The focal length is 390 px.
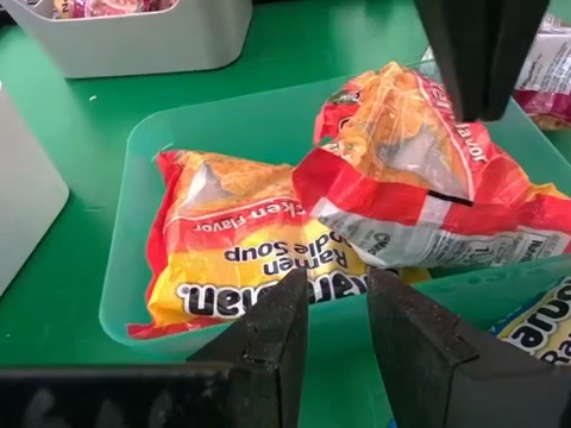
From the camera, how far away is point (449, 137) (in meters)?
0.128

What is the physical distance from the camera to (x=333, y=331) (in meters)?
0.155

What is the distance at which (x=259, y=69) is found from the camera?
343 mm

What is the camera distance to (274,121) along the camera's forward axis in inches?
8.82

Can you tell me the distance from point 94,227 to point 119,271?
124 millimetres

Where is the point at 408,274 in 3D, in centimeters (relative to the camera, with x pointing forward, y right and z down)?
(14.2, 4.6, 2.3)

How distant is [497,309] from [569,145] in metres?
0.150

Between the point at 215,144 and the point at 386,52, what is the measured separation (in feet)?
0.636

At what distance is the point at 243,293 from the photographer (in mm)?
147

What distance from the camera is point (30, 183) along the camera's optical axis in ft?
0.795

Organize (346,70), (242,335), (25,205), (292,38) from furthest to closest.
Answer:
(292,38)
(346,70)
(25,205)
(242,335)

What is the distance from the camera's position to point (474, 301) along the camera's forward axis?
14.1cm

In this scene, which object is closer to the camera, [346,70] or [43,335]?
[43,335]

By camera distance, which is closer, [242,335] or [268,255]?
[242,335]

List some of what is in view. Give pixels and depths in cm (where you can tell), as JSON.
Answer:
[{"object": "orange packet", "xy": [443, 192], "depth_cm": 12.1}, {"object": "clear tray", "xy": [135, 239]}]

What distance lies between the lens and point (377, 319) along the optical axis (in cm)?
9.4

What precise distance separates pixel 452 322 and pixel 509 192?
0.244 ft

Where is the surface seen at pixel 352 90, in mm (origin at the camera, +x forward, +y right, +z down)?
(152, 27, -49)
